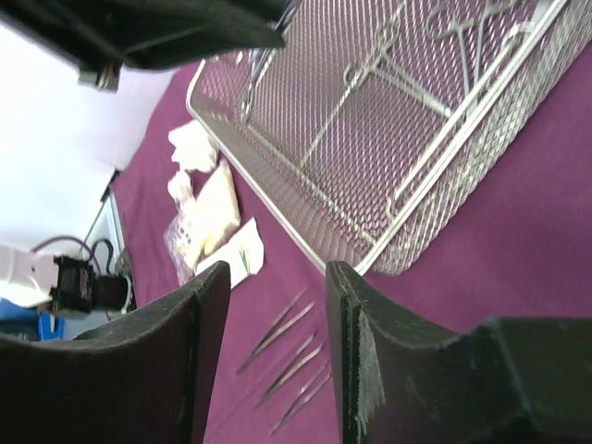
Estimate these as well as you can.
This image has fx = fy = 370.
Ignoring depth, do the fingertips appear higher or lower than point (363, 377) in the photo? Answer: The fingertips are higher in the photo.
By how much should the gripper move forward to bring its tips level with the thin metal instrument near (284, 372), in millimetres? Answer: 29 millimetres or so.
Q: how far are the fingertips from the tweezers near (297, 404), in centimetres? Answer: About 22.9 centimetres straight-line.
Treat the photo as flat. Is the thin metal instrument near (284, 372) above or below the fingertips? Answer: The thin metal instrument near (284, 372) appears below the fingertips in the photo.
